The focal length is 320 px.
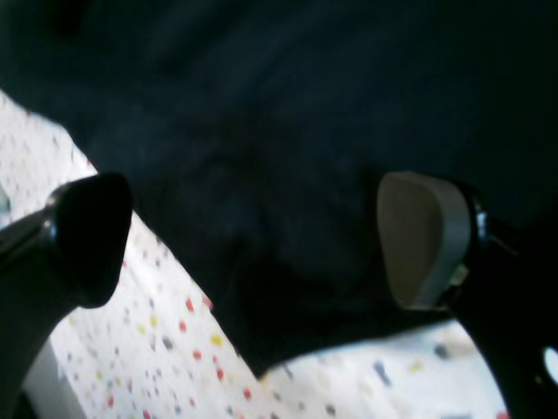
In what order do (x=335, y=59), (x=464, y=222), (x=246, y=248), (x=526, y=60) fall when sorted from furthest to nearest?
(x=246, y=248) → (x=335, y=59) → (x=526, y=60) → (x=464, y=222)

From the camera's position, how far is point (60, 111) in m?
0.28

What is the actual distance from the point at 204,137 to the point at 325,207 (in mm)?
89

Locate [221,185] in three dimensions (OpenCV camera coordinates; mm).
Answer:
(-37, -15, 199)

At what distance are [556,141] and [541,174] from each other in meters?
0.01

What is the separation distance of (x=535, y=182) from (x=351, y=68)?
0.280 ft

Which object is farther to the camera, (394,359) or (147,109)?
(147,109)

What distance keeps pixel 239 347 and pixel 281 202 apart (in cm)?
11.0

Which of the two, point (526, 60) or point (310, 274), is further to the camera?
point (310, 274)

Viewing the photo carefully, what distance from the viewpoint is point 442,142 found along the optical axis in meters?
0.14

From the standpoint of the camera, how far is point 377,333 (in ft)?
0.54

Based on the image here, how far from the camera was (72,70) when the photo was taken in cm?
25.7

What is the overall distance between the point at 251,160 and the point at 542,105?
0.13 m

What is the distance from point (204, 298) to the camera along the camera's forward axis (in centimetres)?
23.2

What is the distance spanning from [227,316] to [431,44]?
0.19 metres

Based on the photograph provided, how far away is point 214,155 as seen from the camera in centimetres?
19.7

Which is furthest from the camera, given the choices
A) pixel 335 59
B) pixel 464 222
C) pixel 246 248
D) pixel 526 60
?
pixel 246 248

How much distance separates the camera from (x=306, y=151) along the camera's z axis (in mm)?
167

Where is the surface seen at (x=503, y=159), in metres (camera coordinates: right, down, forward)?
(0.088, -0.020, 0.128)

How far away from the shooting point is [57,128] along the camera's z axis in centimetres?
29.0

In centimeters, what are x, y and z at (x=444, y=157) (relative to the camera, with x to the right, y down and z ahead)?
(7.2, -2.3, 14.1)

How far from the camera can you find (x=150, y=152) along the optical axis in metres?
0.22

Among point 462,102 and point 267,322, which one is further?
point 267,322
